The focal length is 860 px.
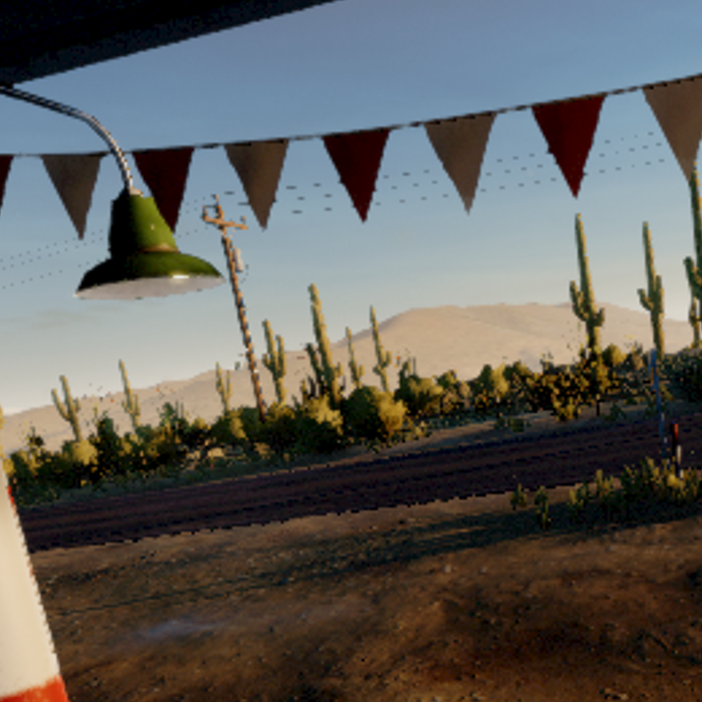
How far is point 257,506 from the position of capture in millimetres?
16736

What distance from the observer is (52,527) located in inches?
796

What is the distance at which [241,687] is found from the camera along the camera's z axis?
21.7ft

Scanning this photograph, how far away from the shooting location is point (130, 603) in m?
10.6

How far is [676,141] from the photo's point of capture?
12.5 ft

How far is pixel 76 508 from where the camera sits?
79.4 feet

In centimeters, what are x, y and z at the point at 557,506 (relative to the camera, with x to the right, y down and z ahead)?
(269, 203, 1092)

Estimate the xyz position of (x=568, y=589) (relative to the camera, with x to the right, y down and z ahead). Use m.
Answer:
(1.87, 2.07, 7.11)

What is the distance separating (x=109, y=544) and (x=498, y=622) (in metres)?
10.6

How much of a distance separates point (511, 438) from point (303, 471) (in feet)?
18.2

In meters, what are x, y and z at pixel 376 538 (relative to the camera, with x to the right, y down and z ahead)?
(0.34, 2.46, 11.13)

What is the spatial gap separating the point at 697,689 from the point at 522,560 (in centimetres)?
391

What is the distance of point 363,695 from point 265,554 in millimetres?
6119

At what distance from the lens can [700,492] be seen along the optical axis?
9521 millimetres

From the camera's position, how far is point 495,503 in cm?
1206

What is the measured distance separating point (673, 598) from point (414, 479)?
10247 millimetres

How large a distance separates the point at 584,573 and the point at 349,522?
589cm

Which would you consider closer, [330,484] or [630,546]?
[630,546]

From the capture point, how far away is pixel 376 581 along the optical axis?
8.91 meters
